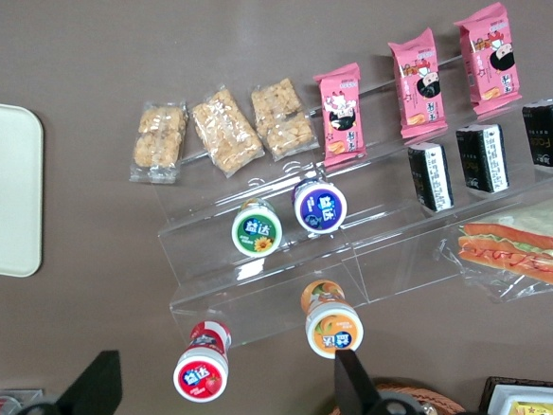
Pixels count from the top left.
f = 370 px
> How far does the sandwich at [511, 241] sit to either side of the jaws?
right: 10.5 inches
> What do the fingertips have to move, sideways, up/down and forward/back, to reach the blue-and-purple-lidded canister at [320, 204]?
right: 3.1 inches, up: 1.9 inches, forward: 9.5 inches
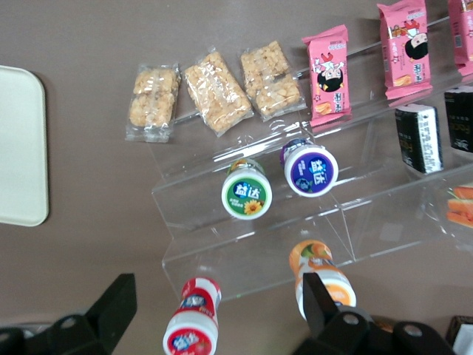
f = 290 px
> How far does the blue-and-purple-lidded canister at [311, 168] sit to either side of the jaws?
right: 3.3 inches
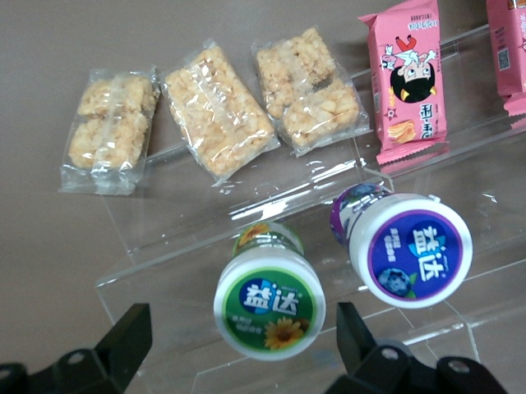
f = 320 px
> How far does the blue-and-purple-lidded canister at [408, 242] sit to either side of the jaws?
right: 3.0 inches
